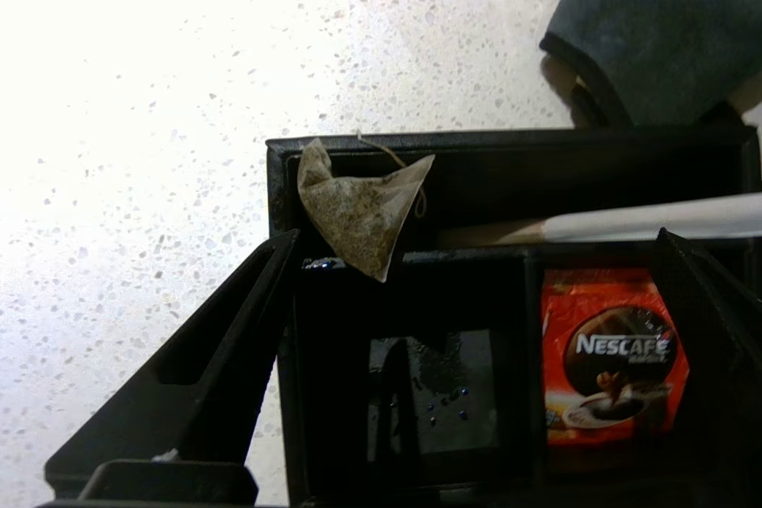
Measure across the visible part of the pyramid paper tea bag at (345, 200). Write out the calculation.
Actual size ≈ 3.2 cm
Edge pixels: (297, 187), (405, 218)
Size in pixels = √((405 - 297)² + (218 - 187)²) = 112 px
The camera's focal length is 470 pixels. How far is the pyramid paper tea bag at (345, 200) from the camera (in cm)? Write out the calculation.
Distance from the camera = focal length × actual size / size in pixels = 470 × 3.2 / 112 = 13.4 cm
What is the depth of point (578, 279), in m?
0.17
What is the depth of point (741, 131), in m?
0.15
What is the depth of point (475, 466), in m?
0.20
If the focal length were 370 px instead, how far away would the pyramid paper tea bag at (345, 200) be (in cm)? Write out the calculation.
Distance from the camera = focal length × actual size / size in pixels = 370 × 3.2 / 112 = 10.6 cm
